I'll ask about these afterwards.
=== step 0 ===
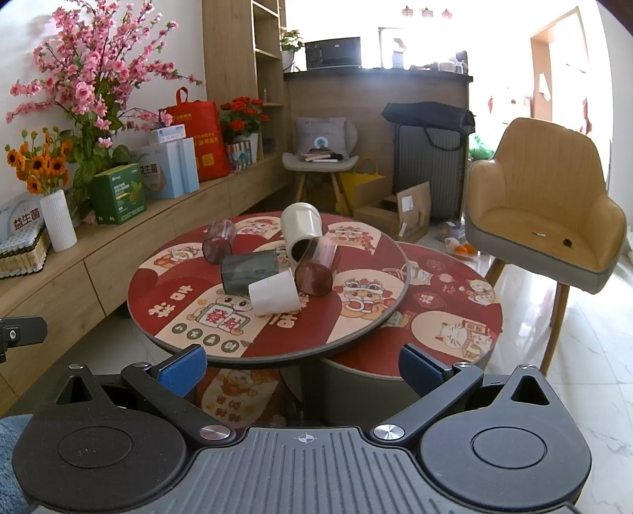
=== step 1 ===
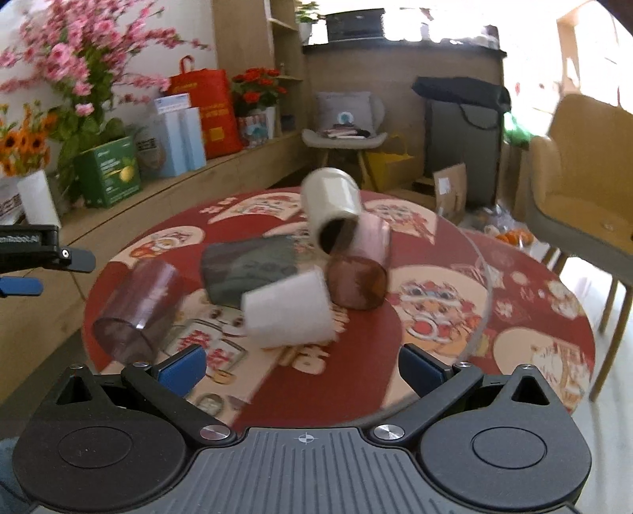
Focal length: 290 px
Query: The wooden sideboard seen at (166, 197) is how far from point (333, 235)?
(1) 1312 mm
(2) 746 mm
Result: (2) 746 mm
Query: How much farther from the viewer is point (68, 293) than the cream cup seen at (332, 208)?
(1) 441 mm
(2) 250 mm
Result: (2) 250 mm
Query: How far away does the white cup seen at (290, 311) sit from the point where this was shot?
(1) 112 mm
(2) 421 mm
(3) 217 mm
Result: (3) 217 mm
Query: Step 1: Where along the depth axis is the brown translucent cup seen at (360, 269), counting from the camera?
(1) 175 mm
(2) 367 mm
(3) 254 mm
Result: (3) 254 mm
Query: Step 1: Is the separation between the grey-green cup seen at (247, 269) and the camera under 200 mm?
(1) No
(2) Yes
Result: (1) No
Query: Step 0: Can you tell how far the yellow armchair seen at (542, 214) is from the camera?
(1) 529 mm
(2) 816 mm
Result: (2) 816 mm
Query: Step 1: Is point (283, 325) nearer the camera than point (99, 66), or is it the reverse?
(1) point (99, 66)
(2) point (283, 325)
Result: (2) point (283, 325)
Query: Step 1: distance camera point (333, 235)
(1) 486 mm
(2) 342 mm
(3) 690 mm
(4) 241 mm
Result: (2) 342 mm
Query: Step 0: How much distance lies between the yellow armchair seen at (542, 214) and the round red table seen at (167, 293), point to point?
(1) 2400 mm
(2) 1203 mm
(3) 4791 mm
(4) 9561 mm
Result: (2) 1203 mm
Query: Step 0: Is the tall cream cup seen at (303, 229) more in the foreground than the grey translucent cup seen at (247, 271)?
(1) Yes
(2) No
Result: (2) No
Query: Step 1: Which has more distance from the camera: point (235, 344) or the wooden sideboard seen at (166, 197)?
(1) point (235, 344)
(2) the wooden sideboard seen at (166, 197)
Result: (2) the wooden sideboard seen at (166, 197)
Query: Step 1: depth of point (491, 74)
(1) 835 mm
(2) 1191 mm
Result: (2) 1191 mm
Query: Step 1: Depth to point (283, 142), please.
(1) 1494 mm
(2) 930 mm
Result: (1) 1494 mm
